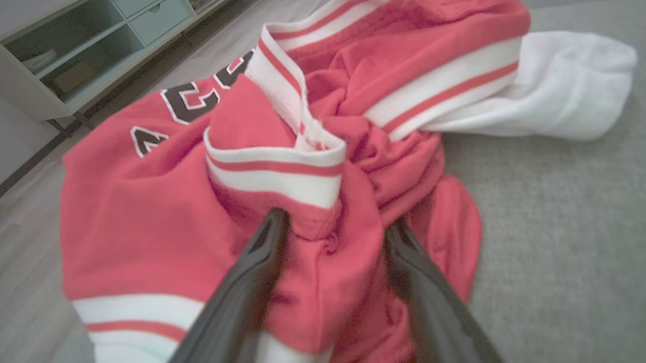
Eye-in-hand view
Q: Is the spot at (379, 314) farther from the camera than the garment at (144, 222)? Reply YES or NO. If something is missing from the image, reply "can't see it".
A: NO
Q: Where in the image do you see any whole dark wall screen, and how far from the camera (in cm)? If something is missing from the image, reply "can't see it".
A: can't see it
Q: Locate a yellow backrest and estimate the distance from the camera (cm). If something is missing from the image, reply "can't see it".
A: can't see it
